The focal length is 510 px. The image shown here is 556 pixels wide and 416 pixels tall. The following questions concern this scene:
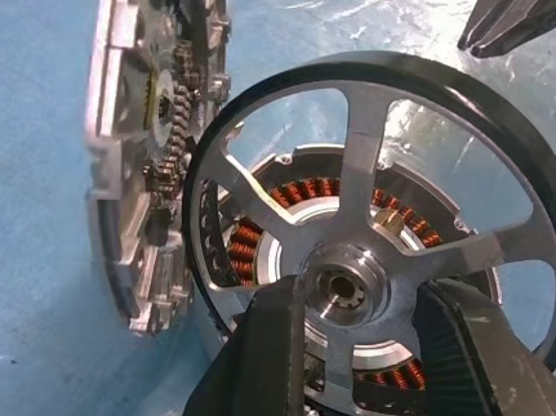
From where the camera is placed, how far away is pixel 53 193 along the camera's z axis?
182 millimetres

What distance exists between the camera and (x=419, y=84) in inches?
3.18

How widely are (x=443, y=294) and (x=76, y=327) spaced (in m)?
0.113

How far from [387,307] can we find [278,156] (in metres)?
0.075

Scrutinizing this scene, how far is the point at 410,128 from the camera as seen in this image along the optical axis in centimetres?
25.9

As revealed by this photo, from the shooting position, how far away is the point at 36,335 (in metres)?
0.147

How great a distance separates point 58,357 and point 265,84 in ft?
0.333

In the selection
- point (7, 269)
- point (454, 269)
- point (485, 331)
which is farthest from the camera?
point (7, 269)

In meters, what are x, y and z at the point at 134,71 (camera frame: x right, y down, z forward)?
(-0.022, -0.021, 0.081)

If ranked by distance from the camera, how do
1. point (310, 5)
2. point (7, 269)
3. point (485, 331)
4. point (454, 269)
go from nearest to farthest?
point (485, 331) < point (454, 269) < point (7, 269) < point (310, 5)

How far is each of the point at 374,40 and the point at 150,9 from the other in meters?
0.244

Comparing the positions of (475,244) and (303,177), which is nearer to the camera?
(475,244)

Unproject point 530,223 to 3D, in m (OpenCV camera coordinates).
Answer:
(0.042, 0.003, 0.082)

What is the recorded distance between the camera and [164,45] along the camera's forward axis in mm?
96

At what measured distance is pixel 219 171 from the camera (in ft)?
0.358

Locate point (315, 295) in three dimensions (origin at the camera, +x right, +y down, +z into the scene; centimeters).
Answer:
(0.8, 1.9, 10.7)

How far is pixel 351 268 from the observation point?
0.325ft

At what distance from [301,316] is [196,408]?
22 millimetres

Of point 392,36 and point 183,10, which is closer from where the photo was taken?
point 183,10

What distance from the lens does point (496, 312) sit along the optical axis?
0.077m

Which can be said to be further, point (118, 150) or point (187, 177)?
point (187, 177)

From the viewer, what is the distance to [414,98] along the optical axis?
82 millimetres
